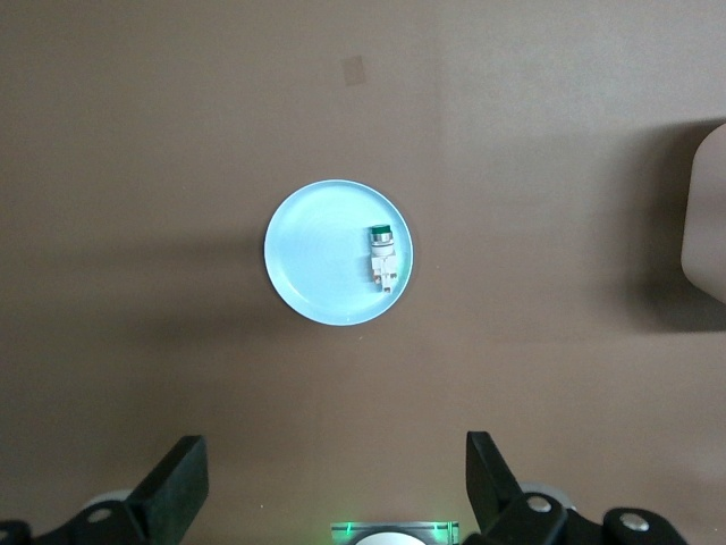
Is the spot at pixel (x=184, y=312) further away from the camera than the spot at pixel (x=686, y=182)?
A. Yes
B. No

A

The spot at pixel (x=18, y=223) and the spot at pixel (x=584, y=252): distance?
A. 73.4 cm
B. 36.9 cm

A

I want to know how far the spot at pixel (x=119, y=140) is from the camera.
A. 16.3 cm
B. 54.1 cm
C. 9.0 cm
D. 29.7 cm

B

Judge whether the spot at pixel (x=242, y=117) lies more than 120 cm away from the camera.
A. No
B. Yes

A

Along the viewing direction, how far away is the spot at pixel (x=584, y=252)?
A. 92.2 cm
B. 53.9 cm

B

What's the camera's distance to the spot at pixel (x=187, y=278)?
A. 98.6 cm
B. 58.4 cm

B

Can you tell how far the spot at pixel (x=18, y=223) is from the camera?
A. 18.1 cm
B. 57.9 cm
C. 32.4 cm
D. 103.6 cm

B

